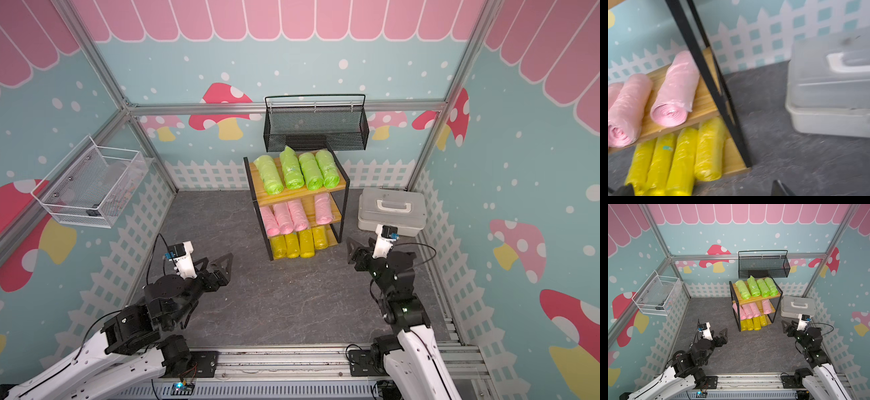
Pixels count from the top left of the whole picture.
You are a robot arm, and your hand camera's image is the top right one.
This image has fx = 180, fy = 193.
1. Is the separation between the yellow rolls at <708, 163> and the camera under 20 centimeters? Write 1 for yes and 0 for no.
0
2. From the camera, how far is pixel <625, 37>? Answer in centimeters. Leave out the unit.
57.2
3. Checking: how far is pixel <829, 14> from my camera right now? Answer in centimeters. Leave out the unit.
53.2
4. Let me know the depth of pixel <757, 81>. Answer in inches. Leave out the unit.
22.2
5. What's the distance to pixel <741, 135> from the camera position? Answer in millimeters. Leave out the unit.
434
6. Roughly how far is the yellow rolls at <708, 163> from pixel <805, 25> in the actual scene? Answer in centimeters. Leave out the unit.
44.7
